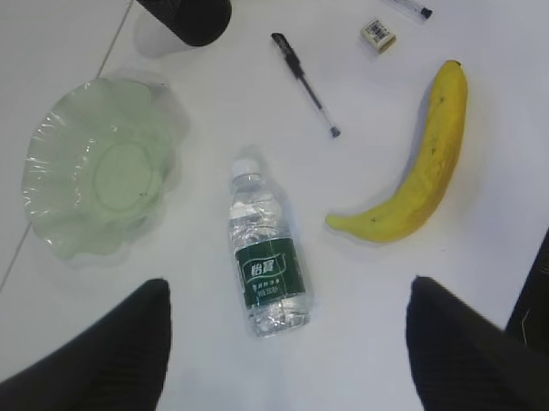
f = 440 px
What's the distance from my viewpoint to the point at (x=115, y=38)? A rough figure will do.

62 cm

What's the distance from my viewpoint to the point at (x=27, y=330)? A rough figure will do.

60 cm

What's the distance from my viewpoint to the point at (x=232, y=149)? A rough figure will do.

52 cm

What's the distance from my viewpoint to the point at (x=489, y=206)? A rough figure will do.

41 cm

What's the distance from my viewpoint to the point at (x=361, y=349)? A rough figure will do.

43 cm

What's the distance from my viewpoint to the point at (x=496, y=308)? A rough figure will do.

39 cm

